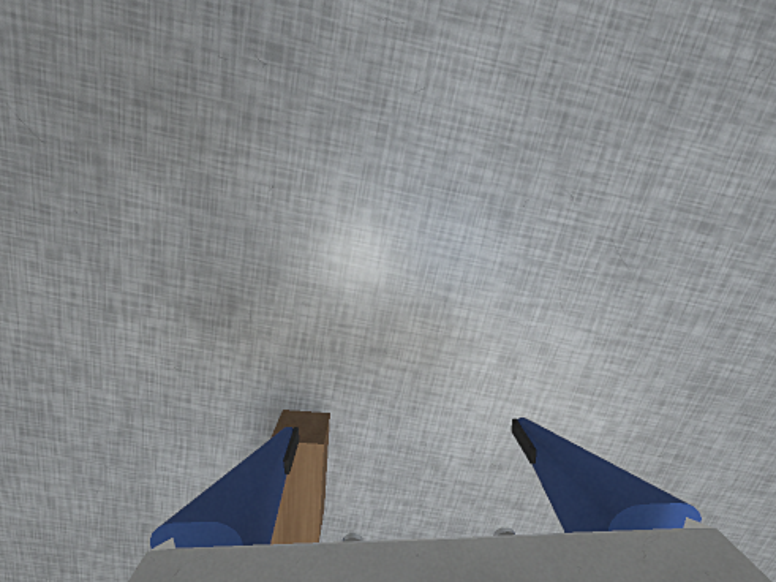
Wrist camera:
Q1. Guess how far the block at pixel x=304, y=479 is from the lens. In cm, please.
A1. 20.3 centimetres

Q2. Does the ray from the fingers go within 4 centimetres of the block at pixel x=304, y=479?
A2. no

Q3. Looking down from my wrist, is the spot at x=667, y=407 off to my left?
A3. no

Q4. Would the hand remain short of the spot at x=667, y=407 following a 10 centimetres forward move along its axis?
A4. no

